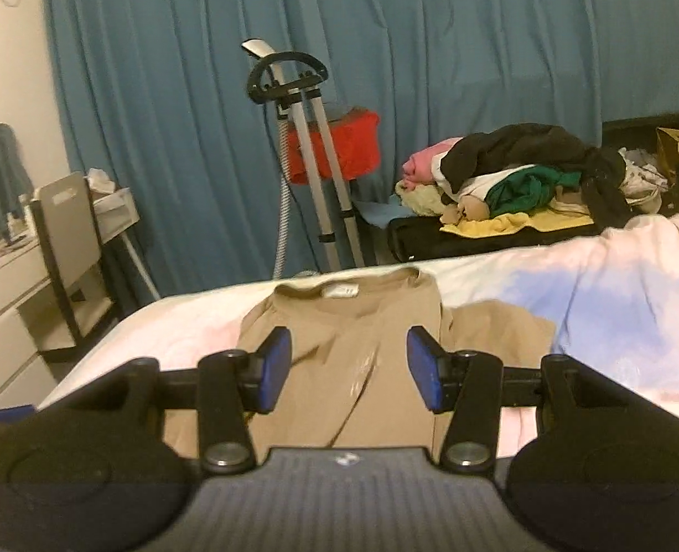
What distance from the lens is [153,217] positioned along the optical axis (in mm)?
1930

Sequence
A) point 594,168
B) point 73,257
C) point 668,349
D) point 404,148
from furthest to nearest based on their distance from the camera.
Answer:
1. point 404,148
2. point 73,257
3. point 594,168
4. point 668,349

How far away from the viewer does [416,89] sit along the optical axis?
58.42 inches

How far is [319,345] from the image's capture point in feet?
1.616

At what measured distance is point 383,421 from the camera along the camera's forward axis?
1.283 feet

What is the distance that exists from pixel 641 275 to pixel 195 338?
669mm

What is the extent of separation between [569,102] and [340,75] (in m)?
0.966

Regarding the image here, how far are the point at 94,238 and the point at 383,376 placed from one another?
142.8 cm

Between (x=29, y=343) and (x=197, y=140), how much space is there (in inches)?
44.96

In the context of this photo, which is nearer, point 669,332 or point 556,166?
point 669,332

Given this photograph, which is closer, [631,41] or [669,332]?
[669,332]

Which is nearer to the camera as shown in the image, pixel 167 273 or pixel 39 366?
pixel 39 366

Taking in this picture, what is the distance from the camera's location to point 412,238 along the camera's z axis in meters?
1.236

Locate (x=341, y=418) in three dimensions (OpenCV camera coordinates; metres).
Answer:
(0.001, 0.145, 0.400)

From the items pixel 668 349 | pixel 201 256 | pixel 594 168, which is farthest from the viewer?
pixel 201 256

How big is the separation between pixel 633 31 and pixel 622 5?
0.409 feet

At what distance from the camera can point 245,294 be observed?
27.09 inches

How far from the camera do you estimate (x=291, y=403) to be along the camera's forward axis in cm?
43.0

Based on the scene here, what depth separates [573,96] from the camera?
1.386 m

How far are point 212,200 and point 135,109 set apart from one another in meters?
0.613

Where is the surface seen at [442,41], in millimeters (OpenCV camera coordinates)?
(404, -913, 1387)

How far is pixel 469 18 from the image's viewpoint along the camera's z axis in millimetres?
1323

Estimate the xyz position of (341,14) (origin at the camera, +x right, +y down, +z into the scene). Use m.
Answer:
(0.004, -1.027, 1.382)
